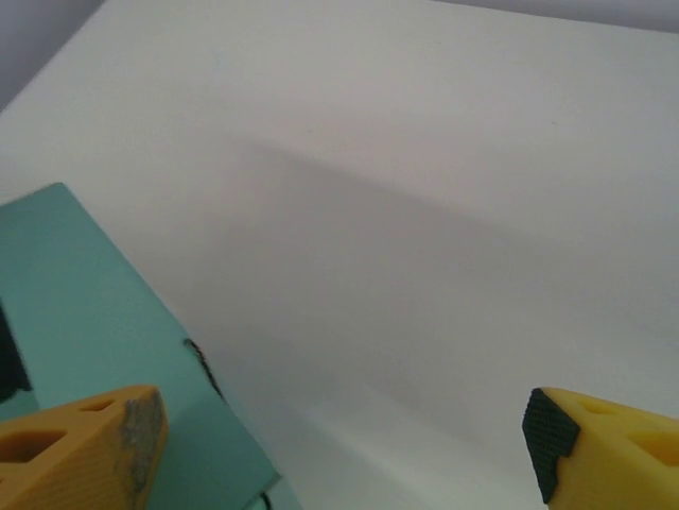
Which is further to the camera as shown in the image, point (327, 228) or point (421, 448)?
point (327, 228)

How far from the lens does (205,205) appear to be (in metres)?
0.364

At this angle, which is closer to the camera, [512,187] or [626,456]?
[626,456]

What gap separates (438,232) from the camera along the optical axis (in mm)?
298

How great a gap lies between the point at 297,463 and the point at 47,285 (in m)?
0.184

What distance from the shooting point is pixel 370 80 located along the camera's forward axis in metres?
0.376

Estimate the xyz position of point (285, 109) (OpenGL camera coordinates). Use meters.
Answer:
(-0.052, 0.135, -0.388)

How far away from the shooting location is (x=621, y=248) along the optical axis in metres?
0.262

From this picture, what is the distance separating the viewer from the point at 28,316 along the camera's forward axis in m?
0.130

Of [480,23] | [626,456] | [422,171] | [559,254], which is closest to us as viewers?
[626,456]

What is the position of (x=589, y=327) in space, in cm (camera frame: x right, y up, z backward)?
(14.9, -4.4, -24.7)

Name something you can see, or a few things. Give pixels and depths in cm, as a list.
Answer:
- paper box (85,308): 12.9 cm

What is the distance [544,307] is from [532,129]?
141mm

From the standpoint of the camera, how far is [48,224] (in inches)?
6.11

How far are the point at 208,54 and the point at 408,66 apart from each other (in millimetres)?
229

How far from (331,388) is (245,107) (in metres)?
0.279

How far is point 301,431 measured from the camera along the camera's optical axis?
0.868ft

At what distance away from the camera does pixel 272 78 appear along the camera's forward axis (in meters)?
0.411
